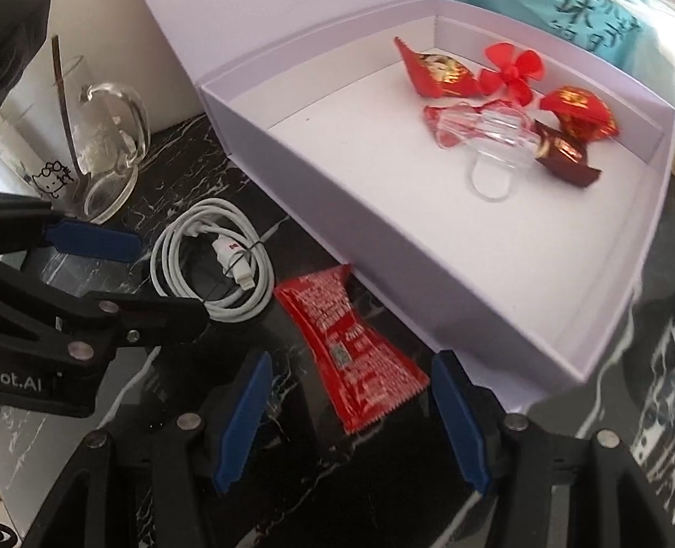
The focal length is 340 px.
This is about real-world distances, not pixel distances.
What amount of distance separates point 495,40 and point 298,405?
0.917 ft

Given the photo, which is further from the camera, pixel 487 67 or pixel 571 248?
pixel 487 67

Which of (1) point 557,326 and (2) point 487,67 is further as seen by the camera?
(2) point 487,67

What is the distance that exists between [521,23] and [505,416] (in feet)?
0.83

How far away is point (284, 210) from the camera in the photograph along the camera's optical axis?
178mm

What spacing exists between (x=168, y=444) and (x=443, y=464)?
0.331ft

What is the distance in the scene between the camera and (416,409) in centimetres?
12.7

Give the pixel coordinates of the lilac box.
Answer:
(461,282)

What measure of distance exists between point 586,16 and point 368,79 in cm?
18.4

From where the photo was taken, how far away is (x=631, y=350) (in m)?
0.11

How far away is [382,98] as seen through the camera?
0.21 m

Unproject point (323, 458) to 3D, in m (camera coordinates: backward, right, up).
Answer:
(-0.121, -0.006, -0.074)

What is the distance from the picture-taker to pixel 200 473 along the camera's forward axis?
57 mm

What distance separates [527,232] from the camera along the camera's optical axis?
0.15 metres

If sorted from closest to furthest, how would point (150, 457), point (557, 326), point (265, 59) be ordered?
point (150, 457) < point (557, 326) < point (265, 59)

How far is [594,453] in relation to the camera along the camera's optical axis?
0.175ft

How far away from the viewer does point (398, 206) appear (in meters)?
0.17

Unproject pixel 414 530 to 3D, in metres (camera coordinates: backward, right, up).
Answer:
(-0.099, 0.028, -0.100)

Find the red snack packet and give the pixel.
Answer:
[349, 344]
